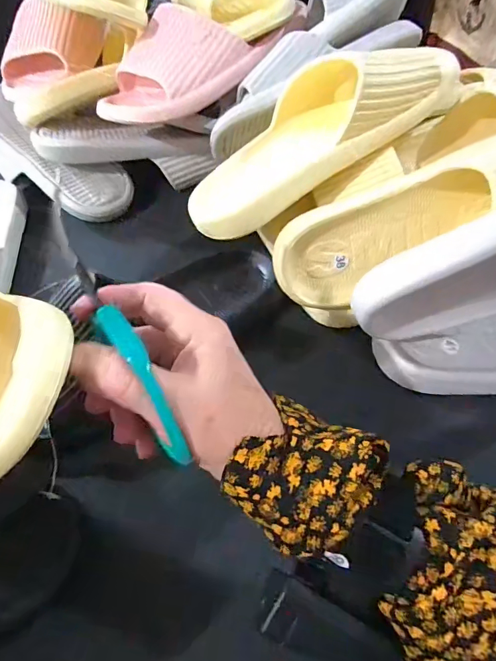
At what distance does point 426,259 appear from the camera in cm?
27.7

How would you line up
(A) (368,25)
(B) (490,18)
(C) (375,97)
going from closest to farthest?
(C) (375,97), (A) (368,25), (B) (490,18)

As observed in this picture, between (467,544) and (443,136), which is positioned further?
(443,136)

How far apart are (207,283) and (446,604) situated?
0.295m

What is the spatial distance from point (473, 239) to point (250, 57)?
314 millimetres

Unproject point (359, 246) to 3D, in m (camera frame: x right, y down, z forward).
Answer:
(0.086, -0.065, 0.347)

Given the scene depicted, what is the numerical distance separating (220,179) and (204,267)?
8.8 cm

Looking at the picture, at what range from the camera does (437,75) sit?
34.4 centimetres

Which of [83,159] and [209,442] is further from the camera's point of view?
[83,159]

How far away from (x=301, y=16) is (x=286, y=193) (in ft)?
0.910

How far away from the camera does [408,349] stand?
349 millimetres

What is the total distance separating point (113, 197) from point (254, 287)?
217mm

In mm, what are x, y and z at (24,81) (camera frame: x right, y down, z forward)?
(-257, -288, 517)

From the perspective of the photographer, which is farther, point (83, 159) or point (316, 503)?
point (83, 159)

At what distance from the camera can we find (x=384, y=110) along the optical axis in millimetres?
338

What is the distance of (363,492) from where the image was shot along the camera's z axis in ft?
0.691

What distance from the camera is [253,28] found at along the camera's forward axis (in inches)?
18.07

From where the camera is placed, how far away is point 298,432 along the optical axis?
0.221 meters

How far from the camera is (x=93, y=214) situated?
19.40 inches

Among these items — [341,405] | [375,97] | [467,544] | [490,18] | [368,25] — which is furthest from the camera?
[490,18]

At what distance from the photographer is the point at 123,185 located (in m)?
0.506

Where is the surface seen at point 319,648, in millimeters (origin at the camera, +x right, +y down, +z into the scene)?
(40, 175, 247)

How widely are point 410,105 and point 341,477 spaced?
29.6 cm
